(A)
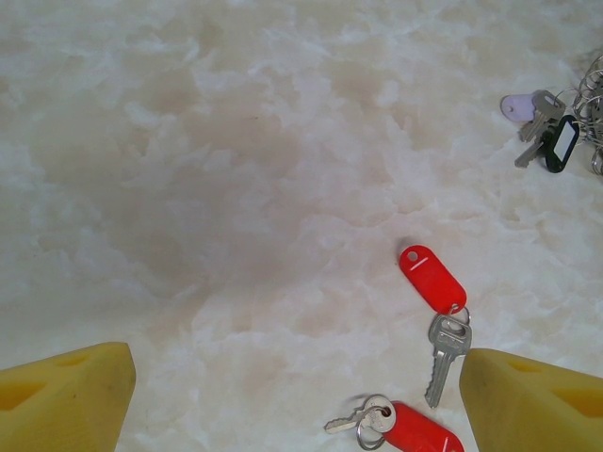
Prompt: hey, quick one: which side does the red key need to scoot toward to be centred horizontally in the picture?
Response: Left.

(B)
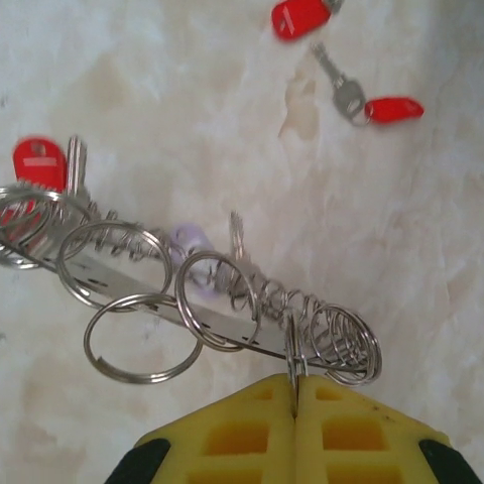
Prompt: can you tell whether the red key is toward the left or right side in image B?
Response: Left.

